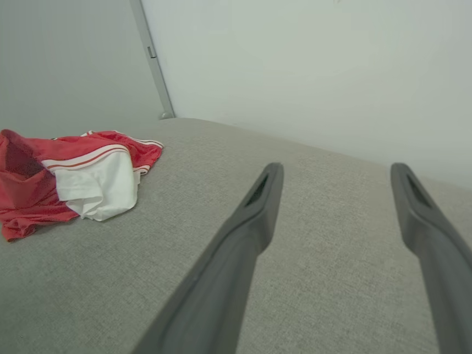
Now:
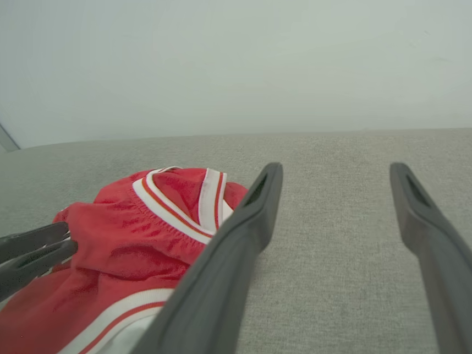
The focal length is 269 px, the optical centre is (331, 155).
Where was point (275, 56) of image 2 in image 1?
[433, 96]
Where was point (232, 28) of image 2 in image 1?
[400, 59]
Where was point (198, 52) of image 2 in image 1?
[357, 74]
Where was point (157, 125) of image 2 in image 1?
[293, 127]
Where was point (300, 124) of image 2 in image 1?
[432, 167]
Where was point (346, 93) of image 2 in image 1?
out of view
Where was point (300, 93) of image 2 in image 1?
[444, 137]
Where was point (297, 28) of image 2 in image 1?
[469, 74]
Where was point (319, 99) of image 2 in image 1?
[463, 149]
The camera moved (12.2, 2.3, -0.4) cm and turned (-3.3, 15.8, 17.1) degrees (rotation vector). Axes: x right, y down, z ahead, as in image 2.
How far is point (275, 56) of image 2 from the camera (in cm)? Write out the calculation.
Same point in image 1: (433, 96)
Lens distortion: small
With the camera's turn undone = (433, 96) rotated by (3.3, -15.8, -17.1) degrees = (334, 67)
Disparity in x = 334 - 275 = 59 px
Pixels from centre = 334 - 331 = 3 px
Depth = (focal length * move right - pixels from centre * move ahead) / disparity = (269 * 12.2 - 3 * (-0.4)) / 59 = (3281.8 - (-1.2)) / 59 = 3283 / 59 = 55.6 cm
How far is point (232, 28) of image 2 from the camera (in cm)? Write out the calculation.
Same point in image 1: (400, 59)
Lens distortion: small
With the camera's turn undone = (400, 59) rotated by (3.3, -15.8, -17.1) degrees = (293, 38)
Disparity in x = 293 - 232 = 61 px
Pixels from centre = 293 - 331 = -38 px
Depth = (focal length * move right - pixels from centre * move ahead) / disparity = (269 * 12.2 - (-38) * (-0.4)) / 61 = (3281.8 - 15.2) / 61 = 3266.6 / 61 = 53.6 cm
